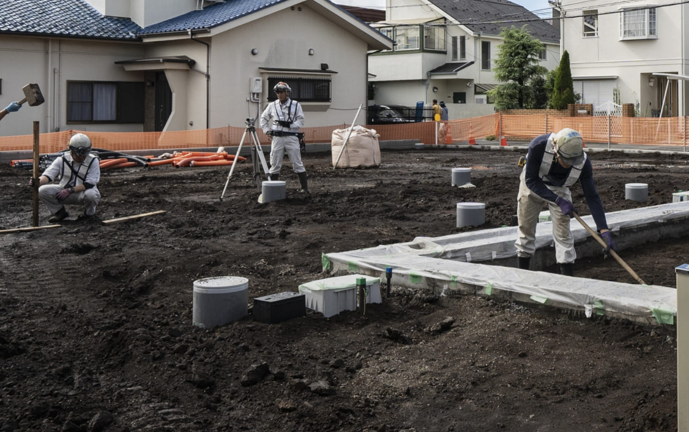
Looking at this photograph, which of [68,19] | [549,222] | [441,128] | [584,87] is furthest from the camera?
[584,87]

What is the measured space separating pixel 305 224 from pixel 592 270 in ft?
13.5

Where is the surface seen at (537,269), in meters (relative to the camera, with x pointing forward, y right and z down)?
(8.12, 1.89, 0.52)

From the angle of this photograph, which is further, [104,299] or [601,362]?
[104,299]

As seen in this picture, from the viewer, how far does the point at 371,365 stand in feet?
17.7

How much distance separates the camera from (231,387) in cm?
512

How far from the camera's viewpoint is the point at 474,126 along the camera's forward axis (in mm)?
31089

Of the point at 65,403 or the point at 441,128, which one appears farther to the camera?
the point at 441,128

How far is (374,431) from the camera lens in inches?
171

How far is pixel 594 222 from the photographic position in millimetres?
8210

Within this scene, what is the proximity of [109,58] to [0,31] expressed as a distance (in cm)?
333

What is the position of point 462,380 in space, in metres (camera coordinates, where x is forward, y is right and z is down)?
(5.02, 0.71, 0.98)

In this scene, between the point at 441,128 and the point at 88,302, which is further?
the point at 441,128

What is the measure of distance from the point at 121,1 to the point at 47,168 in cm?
1572

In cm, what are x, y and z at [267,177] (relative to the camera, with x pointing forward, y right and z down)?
(1489, -132, -68)

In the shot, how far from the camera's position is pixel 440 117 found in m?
31.5

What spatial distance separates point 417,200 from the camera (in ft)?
43.1

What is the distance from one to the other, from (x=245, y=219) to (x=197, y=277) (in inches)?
136

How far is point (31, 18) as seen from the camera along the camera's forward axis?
23.3 metres

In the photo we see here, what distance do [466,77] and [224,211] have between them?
29.1 m

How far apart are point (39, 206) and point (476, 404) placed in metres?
9.38

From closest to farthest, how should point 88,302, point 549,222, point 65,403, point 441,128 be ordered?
point 65,403 < point 88,302 < point 549,222 < point 441,128

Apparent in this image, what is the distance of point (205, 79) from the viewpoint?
23.6 meters
